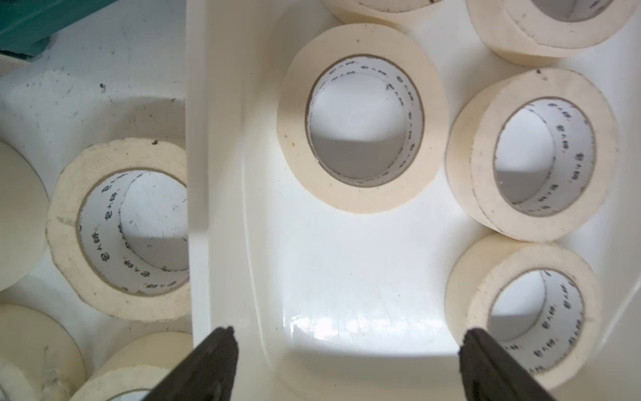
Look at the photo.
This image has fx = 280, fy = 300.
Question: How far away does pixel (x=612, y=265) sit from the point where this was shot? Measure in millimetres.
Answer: 216 mm

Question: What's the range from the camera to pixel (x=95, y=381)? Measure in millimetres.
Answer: 215 mm

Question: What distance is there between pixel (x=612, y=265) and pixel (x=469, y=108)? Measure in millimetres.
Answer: 179 mm

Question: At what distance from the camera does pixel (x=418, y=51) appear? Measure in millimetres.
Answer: 173 mm

